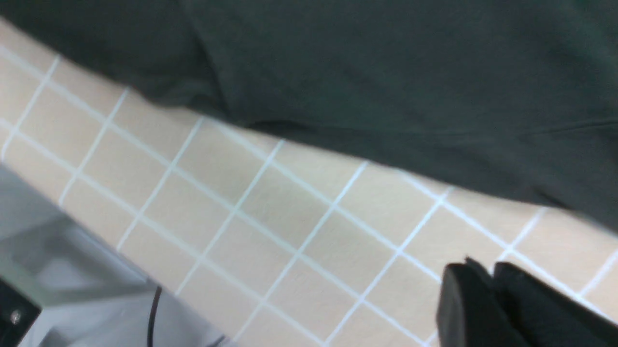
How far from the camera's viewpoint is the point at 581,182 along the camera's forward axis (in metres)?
0.24

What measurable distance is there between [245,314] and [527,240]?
17.9 centimetres

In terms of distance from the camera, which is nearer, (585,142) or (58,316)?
(585,142)

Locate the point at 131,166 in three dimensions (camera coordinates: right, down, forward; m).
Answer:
(-0.118, -0.009, 0.278)

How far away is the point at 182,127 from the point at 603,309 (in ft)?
0.89

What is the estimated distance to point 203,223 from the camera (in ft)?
0.91

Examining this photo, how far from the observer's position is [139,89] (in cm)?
26.5

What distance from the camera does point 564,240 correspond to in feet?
0.83

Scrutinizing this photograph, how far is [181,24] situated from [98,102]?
74mm

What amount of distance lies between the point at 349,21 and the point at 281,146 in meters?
0.08

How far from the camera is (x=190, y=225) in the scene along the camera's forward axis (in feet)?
0.92

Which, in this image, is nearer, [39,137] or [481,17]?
[481,17]

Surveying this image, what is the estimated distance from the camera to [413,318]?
271mm

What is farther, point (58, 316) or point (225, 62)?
point (58, 316)

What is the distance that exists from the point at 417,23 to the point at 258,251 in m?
0.17

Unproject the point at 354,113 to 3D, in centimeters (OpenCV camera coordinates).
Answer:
(2.1, -4.0, 25.2)

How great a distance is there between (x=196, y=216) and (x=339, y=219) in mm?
91

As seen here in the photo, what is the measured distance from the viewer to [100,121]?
0.28 m

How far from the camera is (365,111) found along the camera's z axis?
251 millimetres

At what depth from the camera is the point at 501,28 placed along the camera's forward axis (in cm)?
23.9

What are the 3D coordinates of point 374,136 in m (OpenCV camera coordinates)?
(0.033, -0.026, 0.253)
